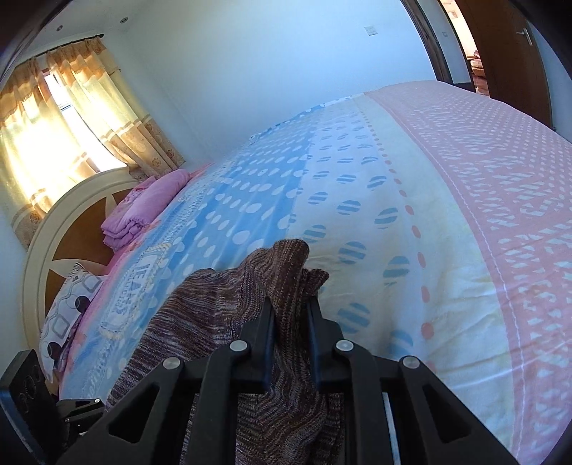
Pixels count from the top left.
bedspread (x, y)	(412, 200)
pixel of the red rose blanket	Red rose blanket not found
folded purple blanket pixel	(147, 207)
